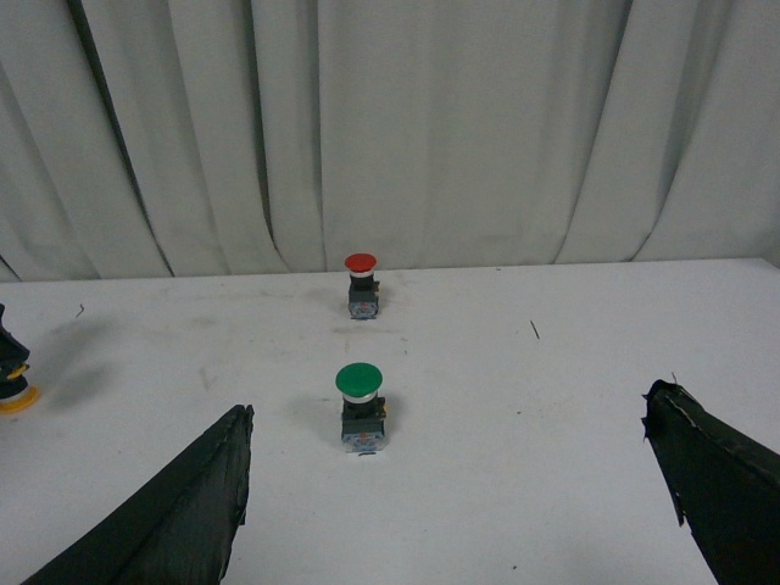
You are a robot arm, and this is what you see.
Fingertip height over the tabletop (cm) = 26.3
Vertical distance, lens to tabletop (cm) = 33.5
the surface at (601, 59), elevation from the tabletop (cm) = 27.6
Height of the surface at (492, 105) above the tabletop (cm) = 23.1
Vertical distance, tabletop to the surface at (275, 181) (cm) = 14.7
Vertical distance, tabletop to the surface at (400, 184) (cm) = 13.7
